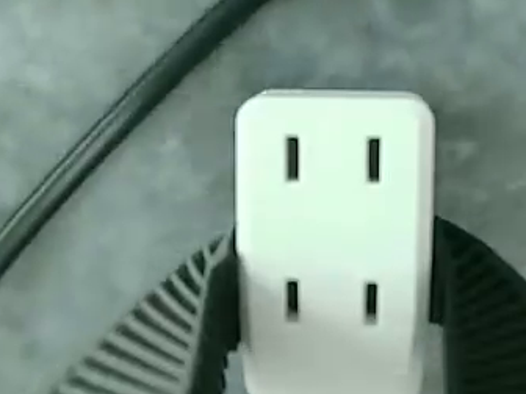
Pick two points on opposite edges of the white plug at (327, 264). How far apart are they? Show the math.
True span ≈ 3.0 cm
Edges: (240, 264), (429, 264)
Apparent span = 429 - 240 = 189 px
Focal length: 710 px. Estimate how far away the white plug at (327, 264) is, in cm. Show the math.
Distance = focal length * true span / apparent span = 710 * 3.0 / 189 = 11.3 cm
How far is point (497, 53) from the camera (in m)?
0.124
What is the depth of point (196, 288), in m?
0.106
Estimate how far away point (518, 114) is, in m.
0.128
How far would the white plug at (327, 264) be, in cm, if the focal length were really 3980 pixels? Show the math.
Distance = focal length * true span / apparent span = 3980 * 3.0 / 189 = 63.2 cm
